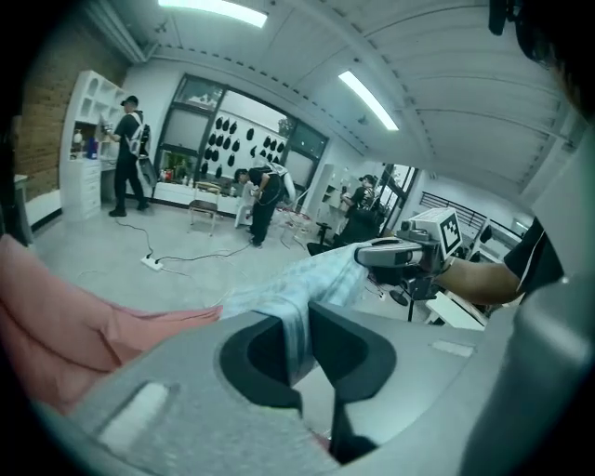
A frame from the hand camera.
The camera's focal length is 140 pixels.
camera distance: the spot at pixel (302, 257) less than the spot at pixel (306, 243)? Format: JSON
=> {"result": true}
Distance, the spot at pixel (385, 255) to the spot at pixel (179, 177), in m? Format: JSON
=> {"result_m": 3.44}
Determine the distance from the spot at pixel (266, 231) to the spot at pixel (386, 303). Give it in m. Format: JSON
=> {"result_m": 2.15}
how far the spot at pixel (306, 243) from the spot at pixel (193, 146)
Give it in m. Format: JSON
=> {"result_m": 3.03}
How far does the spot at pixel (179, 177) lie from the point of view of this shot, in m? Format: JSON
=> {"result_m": 2.22}
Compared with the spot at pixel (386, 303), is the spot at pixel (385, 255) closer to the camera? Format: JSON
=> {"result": true}
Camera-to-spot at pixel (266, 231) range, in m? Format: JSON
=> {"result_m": 2.04}
